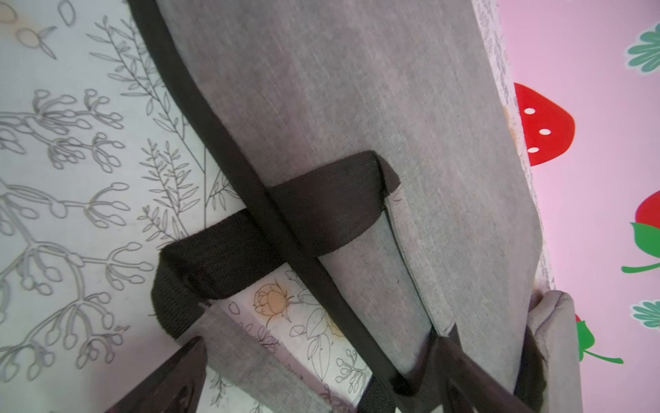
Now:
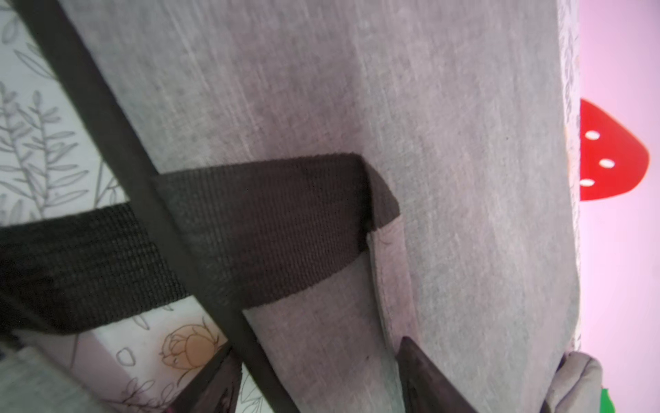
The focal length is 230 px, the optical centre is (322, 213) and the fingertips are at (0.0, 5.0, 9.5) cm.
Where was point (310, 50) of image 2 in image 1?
[333, 96]
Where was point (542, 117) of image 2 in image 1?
[480, 93]
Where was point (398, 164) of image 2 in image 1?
[393, 151]
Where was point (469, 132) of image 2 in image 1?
[432, 118]
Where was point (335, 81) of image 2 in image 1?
[349, 110]
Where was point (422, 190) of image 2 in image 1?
[411, 163]
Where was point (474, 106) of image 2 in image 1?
[431, 100]
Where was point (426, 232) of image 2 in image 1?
[418, 190]
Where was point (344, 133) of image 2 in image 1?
[359, 139]
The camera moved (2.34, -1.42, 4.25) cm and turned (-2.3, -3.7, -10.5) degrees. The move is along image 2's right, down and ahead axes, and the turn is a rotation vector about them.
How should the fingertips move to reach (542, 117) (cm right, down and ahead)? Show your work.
Same point in image 1: (480, 93)
Lens distortion: small, but non-square pixels can throw off triangulation
Depth by eye ≈ 20.6 cm
Right of the camera ≈ 19.8 cm
Down from the camera ≈ -8.1 cm
Offset = (right, down, depth) − fingertips = (19.8, -8.1, 20.6) − (0.0, 5.0, 9.5) = (19.8, -13.1, 11.1) cm
Would closing now pinch that exact spot? no
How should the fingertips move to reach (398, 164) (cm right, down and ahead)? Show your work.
Same point in image 1: (393, 151)
Lens distortion: small, but non-square pixels can throw off triangulation
Depth by eye ≈ 10.4 cm
Right of the camera = (x − centre x) × depth / focal length = (398 − 322) × 10.4 / 230 = 3.4 cm
Down from the camera = (y − centre y) × depth / focal length = (164 − 213) × 10.4 / 230 = -2.2 cm
Offset = (right, down, depth) − fingertips = (3.4, -2.2, 10.4) − (0.0, 5.0, 9.5) = (3.4, -7.2, 0.9) cm
Would closing now pinch that exact spot? no
